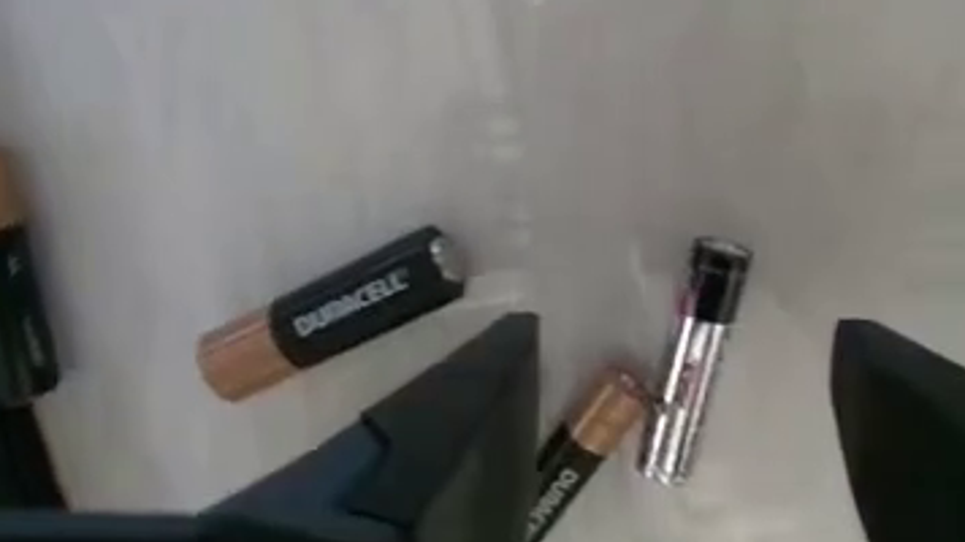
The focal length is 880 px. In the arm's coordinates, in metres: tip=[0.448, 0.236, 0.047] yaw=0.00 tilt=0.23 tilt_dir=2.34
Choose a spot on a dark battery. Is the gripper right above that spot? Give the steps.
Dark battery: at (605, 418)
Where the gripper would land: (684, 285)
Gap right in the picture ≈ -0.013 m
Gap up in the picture ≈ -0.023 m
Picture right, in the arm's axes = (cos(yaw), sin(yaw)) = (cos(0.00), sin(0.00)) = (1.000, 0.000)
Picture up, in the arm's axes = (-sin(yaw), cos(yaw)) = (0.000, 1.000)
Move = gap right * picture right + gap up * picture up = -0.013 * (1.000, 0.000) + (-0.023) * (0.000, 1.000) = (-0.013, -0.023) m
New position = tip + move = (0.448, 0.236) + (-0.013, -0.023) = (0.435, 0.213) m
Distance to move = sqrt((-0.013)^2 + (-0.023)^2) = 0.026 m
Lined up (within 0.02 m)? 0.026 >= 0.02, so no
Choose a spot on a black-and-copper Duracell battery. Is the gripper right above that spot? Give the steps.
Black-and-copper Duracell battery: at (399, 280)
Where the gripper would land: (684, 285)
Gap right in the picture ≈ -0.047 m
Gap up in the picture ≈ 0.001 m
Picture right, in the arm's axes = (cos(yaw), sin(yaw)) = (cos(0.00), sin(0.00)) = (1.000, 0.000)
Picture up, in the arm's axes = (-sin(yaw), cos(yaw)) = (0.000, 1.000)
Move = gap right * picture right + gap up * picture up = -0.047 * (1.000, 0.000) + 0.001 * (0.000, 1.000) = (-0.047, 0.001) m
New position = tip + move = (0.448, 0.236) + (-0.047, 0.001) = (0.401, 0.237) m
Distance to move = sqrt((-0.047)^2 + 0.001^2) = 0.047 m
Lined up (within 0.02 m)? 0.047 >= 0.02, so no
